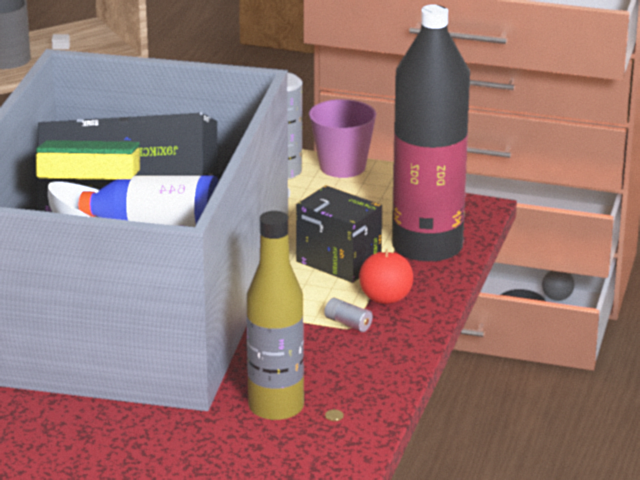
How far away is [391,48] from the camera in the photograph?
11.597 ft

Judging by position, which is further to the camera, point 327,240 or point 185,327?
point 327,240

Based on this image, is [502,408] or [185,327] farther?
[502,408]

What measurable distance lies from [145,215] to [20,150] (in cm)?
20.8

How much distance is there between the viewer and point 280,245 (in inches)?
82.05

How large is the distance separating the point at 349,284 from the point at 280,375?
0.959 feet

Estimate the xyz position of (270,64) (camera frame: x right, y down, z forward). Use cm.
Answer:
(-11.7, -41.5, 479.4)

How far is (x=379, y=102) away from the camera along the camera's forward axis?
3.710 m

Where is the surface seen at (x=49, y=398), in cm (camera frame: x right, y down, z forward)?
(-29.4, 17.2, 220.6)

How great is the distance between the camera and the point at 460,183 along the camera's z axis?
7.956ft

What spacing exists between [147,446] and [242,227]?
28.0 centimetres

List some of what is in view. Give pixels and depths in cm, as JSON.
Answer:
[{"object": "bottle", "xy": [275, 326], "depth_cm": 211.3}, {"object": "cup", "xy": [342, 136], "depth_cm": 260.1}]

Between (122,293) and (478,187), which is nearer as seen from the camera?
(122,293)

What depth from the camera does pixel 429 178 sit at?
94.53 inches

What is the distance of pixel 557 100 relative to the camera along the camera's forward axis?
3.611 m

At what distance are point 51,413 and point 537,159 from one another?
1.680 m

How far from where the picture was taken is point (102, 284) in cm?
212.9

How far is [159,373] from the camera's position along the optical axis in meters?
2.171
